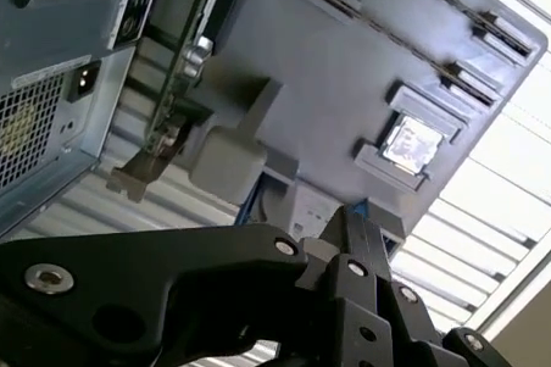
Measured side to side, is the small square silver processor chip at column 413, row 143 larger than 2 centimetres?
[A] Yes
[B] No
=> A
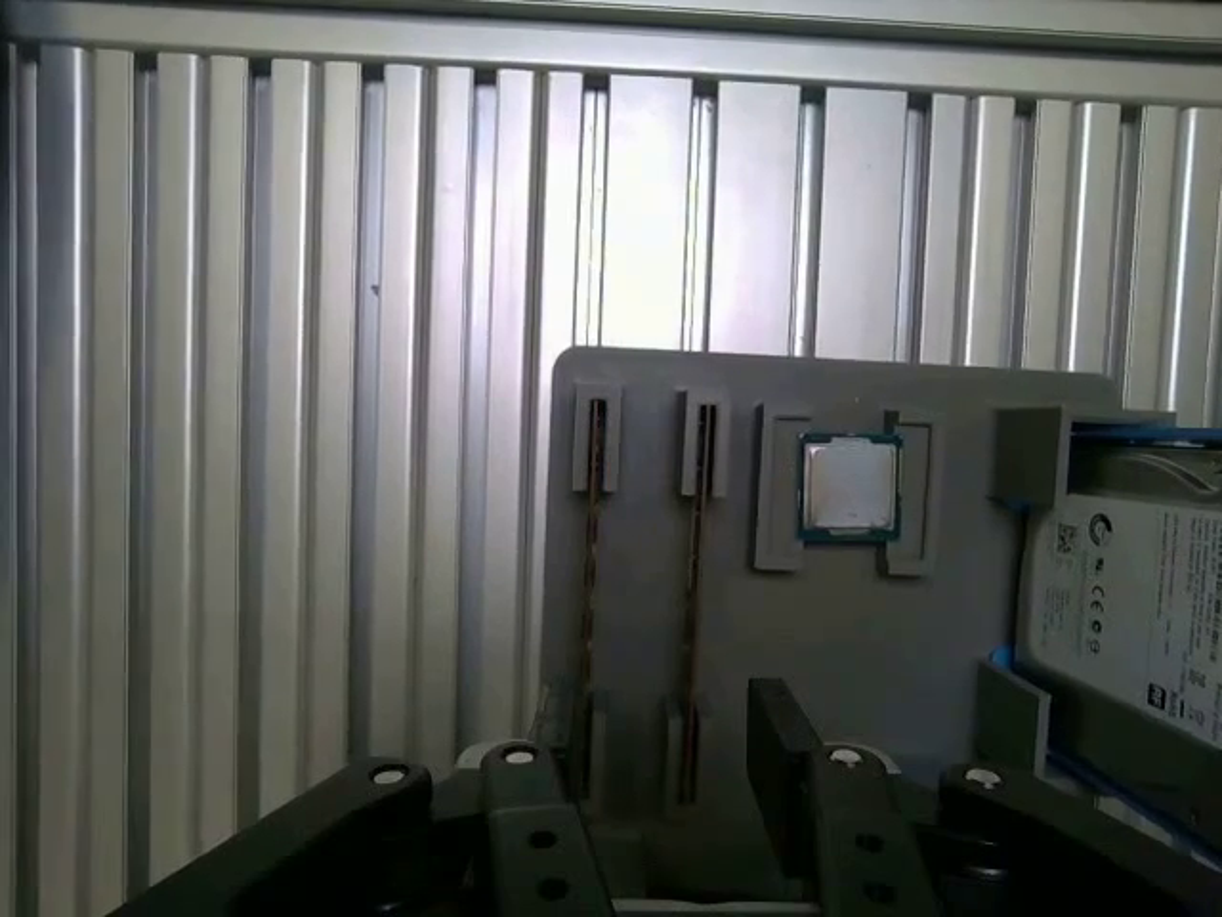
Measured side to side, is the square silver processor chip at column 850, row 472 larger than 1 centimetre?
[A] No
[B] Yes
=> B
